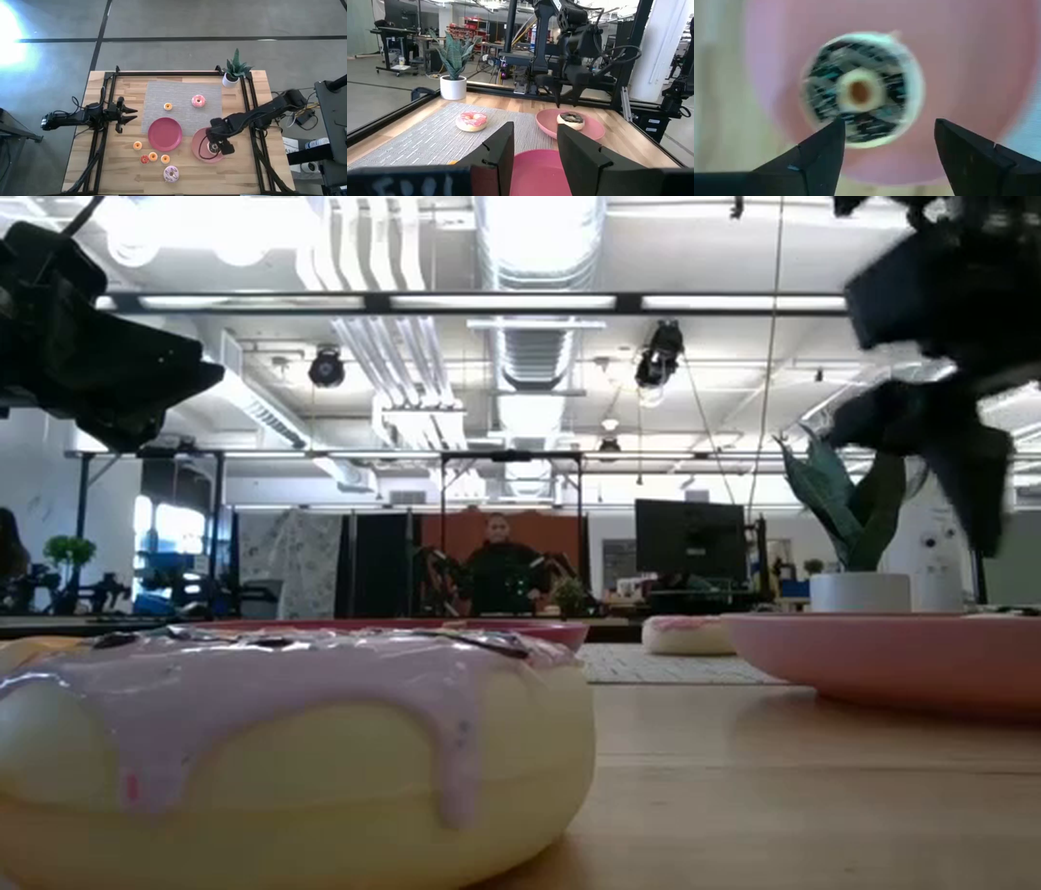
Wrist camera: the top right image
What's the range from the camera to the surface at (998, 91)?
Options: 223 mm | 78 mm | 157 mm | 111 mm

157 mm

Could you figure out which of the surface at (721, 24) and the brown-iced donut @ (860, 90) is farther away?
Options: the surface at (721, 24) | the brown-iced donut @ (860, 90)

the surface at (721, 24)

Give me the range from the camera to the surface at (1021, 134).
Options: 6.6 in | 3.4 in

6.6 in

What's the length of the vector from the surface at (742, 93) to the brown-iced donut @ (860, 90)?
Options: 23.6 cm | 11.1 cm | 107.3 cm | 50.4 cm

11.1 cm

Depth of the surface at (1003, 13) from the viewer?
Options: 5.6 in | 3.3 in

5.6 in

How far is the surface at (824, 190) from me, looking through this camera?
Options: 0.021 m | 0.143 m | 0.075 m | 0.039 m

0.075 m

